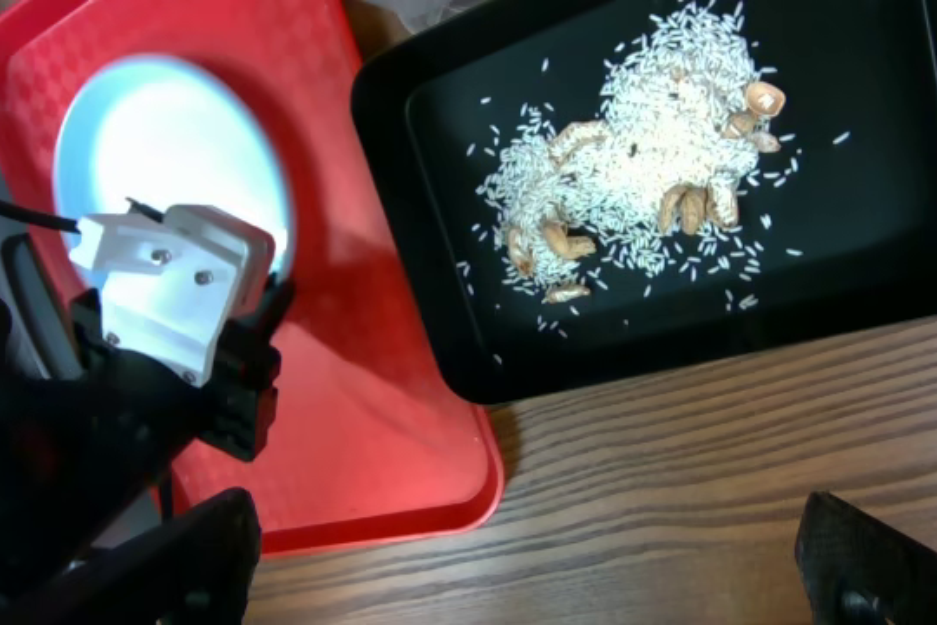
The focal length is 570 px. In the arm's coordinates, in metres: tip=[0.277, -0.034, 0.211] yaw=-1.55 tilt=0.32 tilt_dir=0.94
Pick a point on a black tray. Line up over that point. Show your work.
Black tray: at (908, 210)
Spot straight below the gripper: (635, 284)
Error right in the image ≈ 0.123 m
Error up in the image ≈ 0.041 m
Image right, in the arm's axes = (cos(yaw), sin(yaw)) = (cos(-1.55), sin(-1.55)) = (0.021, -1.000)
Image up, in the arm's axes = (-sin(yaw), cos(yaw)) = (1.000, 0.021)
Move = error right × image right + error up × image up = 0.123 × (0.021, -1.000) + 0.041 × (1.000, 0.021) = (0.044, -0.122) m
Target = tip + move = (0.277, -0.034) + (0.044, -0.122) = (0.321, -0.156) m
Length of the move = √(0.044² + (-0.122)²) = 0.130 m
Lined up already (within 0.02 m)? 0.130 ≥ 0.02, so no
